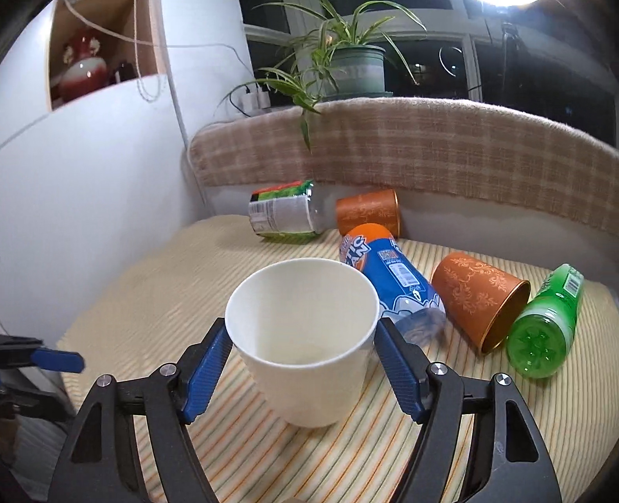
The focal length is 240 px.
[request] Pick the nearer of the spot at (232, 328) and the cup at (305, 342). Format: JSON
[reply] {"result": "spot at (232, 328)"}
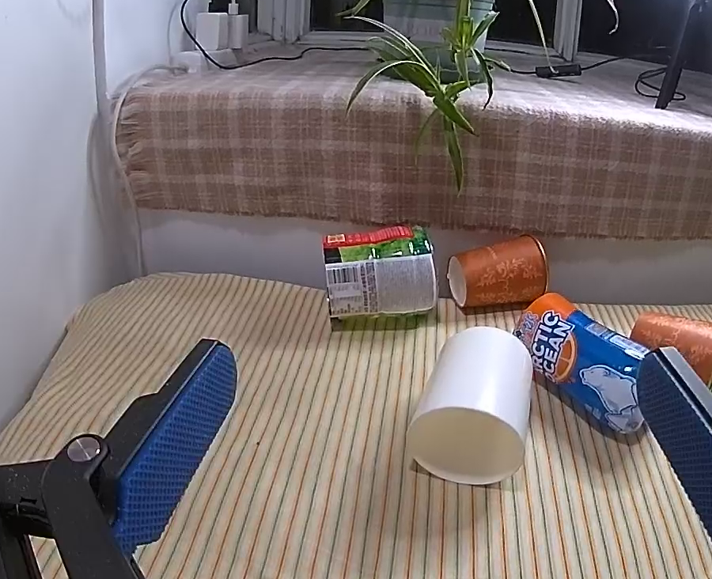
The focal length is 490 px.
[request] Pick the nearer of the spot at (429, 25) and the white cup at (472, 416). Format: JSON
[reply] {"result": "white cup at (472, 416)"}
